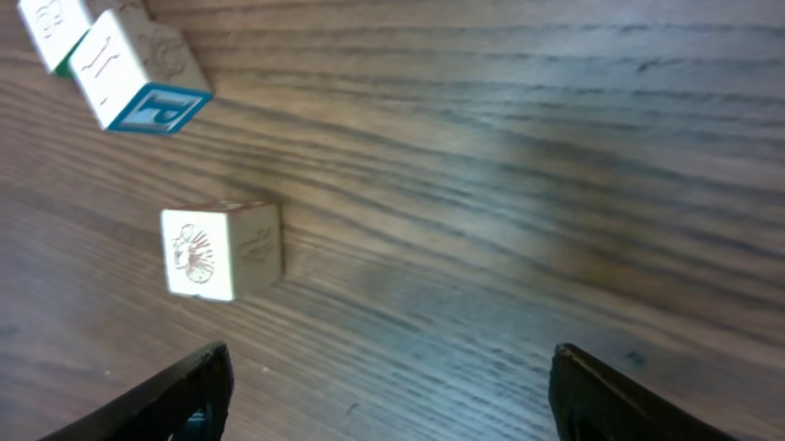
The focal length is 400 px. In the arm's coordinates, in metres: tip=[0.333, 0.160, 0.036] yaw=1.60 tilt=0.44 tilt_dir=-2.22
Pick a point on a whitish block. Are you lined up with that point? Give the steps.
Whitish block: pixel (58, 18)
Going straight down, the gripper lands at: (435, 300)
Gap right in the image: about -0.137 m
Gap up in the image: about 0.099 m
Image right, in the arm's axes = (cos(yaw), sin(yaw)) = (cos(1.60), sin(1.60)) = (-0.029, 1.000)
Image up, in the arm's axes = (-sin(yaw), cos(yaw)) = (-1.000, -0.029)
Move = gap right * image right + gap up * image up = -0.137 * (-0.029, 1.000) + 0.099 * (-1.000, -0.029) = (-0.095, -0.140) m
New position = tip + move = (0.333, 0.160) + (-0.095, -0.140) = (0.238, 0.020) m
Distance to move = sqrt((-0.095)^2 + (-0.140)^2) = 0.169 m
Lined up (within 0.02 m)? 0.169 >= 0.02, so no
